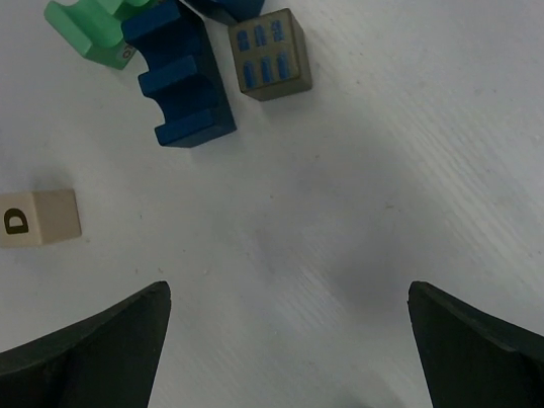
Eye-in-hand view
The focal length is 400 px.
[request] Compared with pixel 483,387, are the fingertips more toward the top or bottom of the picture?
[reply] top
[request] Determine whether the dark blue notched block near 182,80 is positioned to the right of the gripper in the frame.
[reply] no
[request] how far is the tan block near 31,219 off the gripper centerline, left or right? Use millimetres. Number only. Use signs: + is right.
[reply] -136
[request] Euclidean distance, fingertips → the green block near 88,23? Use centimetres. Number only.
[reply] 15.8
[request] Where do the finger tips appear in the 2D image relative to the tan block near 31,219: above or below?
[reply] below
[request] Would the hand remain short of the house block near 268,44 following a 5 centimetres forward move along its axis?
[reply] yes
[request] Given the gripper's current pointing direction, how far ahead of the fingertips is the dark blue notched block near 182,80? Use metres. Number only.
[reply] 0.082
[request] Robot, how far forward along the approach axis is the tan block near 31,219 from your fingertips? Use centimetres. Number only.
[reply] 5.5
